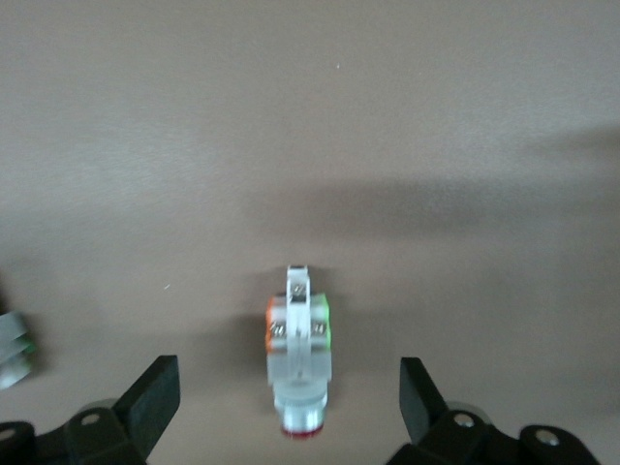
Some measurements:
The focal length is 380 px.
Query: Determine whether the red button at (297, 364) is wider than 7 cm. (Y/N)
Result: N
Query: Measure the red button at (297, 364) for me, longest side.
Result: approximately 8.3 cm
